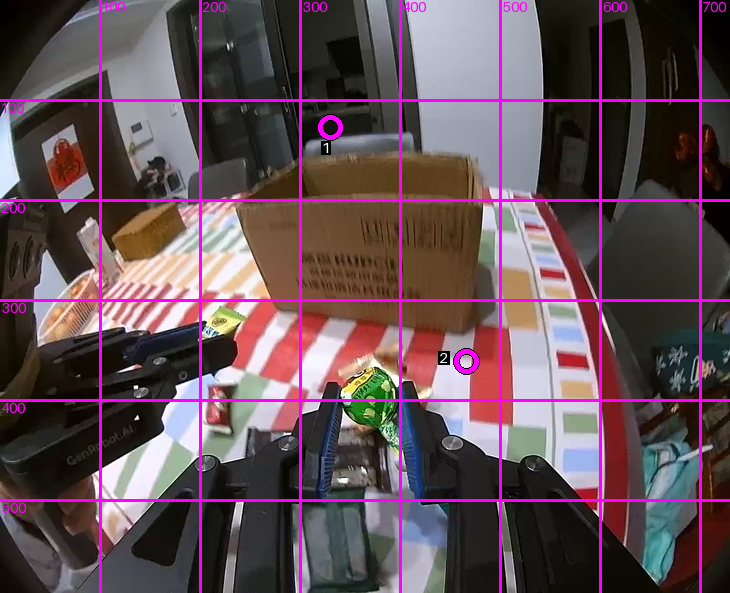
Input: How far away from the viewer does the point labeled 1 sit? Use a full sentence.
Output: Along the camera's viewing axis, the point labeled 1 is 2943 millimetres out.
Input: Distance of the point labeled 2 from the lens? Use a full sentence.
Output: The estimated depth of the point labeled 2 from the camera is 267 millimetres.
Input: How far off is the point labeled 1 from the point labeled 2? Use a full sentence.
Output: The real-world distance between the point labeled 2 and the point labeled 1 is approximately 3628 millimetres.
